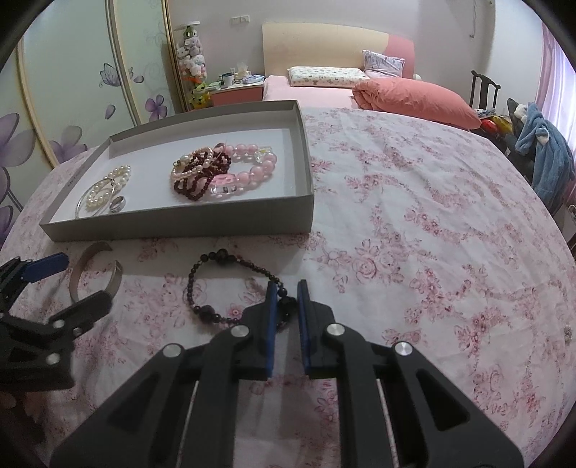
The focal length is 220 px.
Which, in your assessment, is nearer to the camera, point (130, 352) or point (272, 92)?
point (130, 352)

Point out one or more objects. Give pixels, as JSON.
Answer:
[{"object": "dark beaded bracelet", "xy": [201, 309]}, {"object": "cuff", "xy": [73, 284]}]

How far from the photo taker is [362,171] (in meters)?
0.207

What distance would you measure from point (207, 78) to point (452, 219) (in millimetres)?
2328

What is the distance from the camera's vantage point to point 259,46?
1480mm

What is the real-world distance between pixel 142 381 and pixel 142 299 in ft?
0.330

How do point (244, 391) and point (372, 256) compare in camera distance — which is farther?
point (372, 256)

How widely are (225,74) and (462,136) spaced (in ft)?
6.760

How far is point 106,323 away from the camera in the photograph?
11.3 centimetres

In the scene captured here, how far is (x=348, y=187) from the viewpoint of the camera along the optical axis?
0.630 ft

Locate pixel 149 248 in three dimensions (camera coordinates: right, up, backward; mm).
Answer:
(-112, -11, -155)

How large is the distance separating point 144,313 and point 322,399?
0.404ft

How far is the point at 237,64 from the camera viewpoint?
5.292 feet

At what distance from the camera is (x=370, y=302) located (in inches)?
4.85

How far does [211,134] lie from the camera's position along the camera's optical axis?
0.272 metres

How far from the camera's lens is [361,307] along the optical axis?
0.400 feet

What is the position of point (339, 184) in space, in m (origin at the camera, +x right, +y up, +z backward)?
(0.048, 0.046, -0.195)

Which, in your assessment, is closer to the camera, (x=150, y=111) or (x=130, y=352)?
(x=130, y=352)
